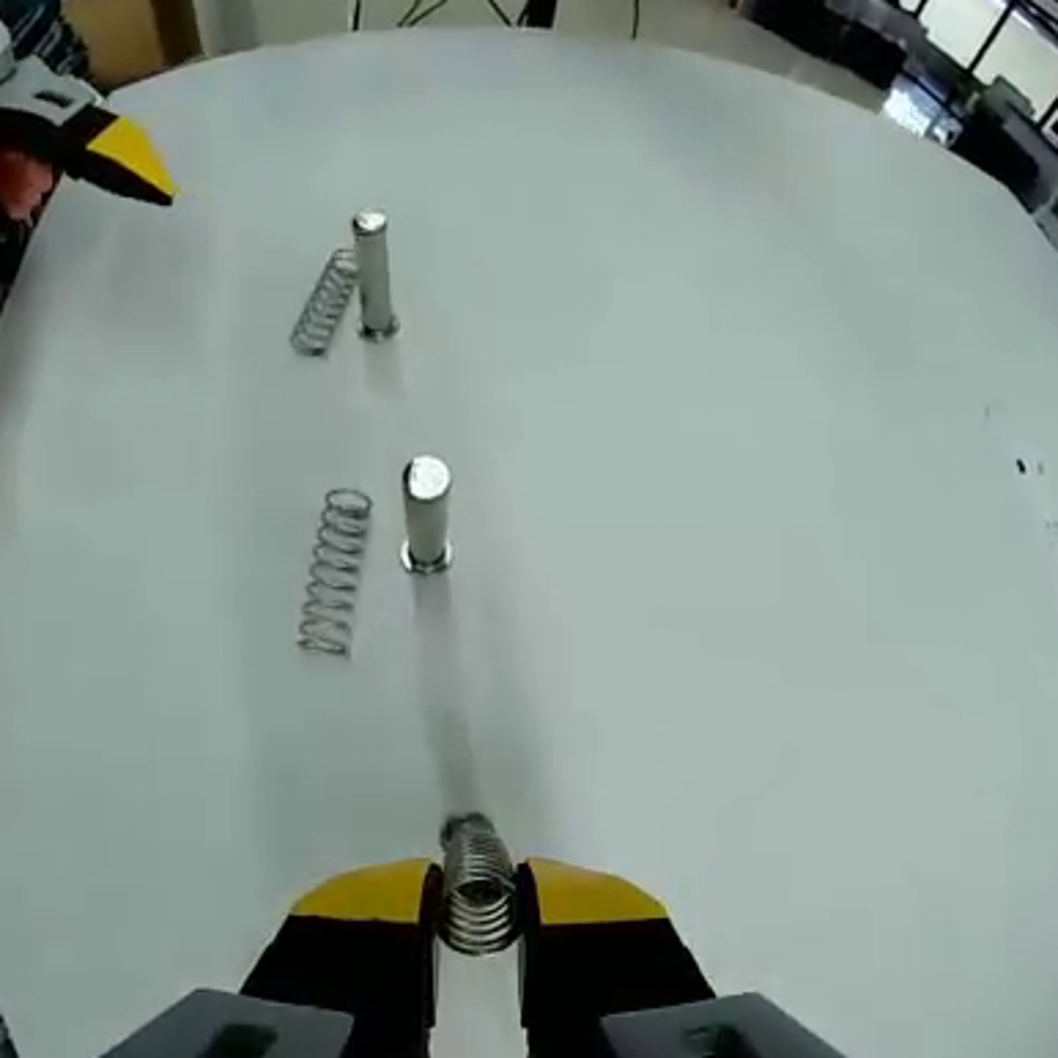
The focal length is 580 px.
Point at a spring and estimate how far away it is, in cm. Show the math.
Position in the image: (335, 568)
Opposite edges: (322, 654), (347, 488)
Span in pixels = sqrt((347 - 322)^2 + (654 - 488)^2) = 168 px
Real span ≈ 5.7 cm
Depth = focal length * real span / span in pixels = 580 * 5.7 / 168 = 19.7 cm
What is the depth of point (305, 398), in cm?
20.4
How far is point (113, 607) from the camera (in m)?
0.181
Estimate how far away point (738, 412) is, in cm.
21.4
